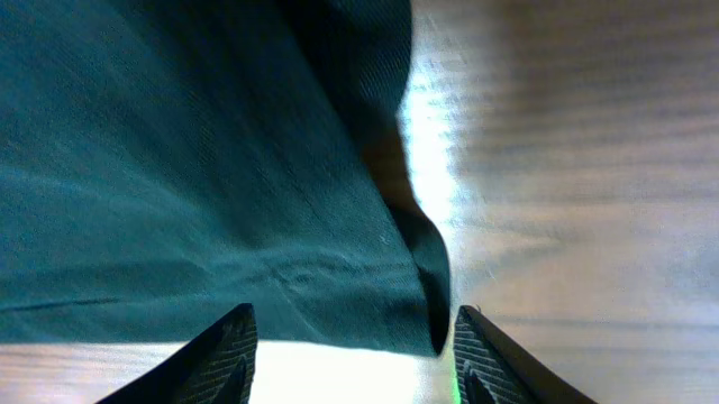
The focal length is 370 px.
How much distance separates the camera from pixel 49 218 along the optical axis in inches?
5.23

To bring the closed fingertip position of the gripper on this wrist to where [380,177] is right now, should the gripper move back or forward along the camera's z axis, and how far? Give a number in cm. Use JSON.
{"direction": "forward", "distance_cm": 1.8}

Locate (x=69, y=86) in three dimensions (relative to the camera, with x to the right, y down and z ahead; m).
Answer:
(-0.077, -0.031, 0.097)

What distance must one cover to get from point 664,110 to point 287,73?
0.10 meters

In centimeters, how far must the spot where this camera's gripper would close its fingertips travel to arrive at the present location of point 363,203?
3.8

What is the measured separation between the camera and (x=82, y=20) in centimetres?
8.5

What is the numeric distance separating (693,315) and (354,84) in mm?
161

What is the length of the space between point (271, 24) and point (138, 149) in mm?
57

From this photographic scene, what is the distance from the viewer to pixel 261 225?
4.72 inches

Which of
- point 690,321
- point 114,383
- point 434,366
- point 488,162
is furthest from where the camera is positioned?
point 114,383

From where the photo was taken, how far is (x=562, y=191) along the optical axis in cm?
11.0

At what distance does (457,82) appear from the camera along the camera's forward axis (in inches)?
3.60

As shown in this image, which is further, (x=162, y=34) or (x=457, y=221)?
(x=457, y=221)

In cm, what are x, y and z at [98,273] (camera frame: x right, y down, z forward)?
(-10.9, 3.1, 15.3)

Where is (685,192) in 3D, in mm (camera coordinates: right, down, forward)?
(97, -2, 106)

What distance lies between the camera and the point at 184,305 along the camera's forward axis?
6.37 inches

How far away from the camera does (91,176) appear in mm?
115

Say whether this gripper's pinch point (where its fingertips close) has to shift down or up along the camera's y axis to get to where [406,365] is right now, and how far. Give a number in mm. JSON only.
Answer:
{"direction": "down", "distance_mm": 50}

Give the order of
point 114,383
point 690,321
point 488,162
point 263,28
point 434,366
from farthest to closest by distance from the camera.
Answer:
point 114,383 > point 434,366 > point 690,321 > point 488,162 > point 263,28

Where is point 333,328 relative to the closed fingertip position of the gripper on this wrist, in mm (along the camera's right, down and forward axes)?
(-10, 21, 63)

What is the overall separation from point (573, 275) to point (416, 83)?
3.77 inches

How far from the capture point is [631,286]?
135 millimetres

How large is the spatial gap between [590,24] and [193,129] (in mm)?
102

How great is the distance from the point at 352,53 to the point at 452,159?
0.138 ft

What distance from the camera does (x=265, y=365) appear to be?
19.9 centimetres

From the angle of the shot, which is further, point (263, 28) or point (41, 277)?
point (41, 277)

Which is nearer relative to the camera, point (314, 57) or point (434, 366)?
point (314, 57)
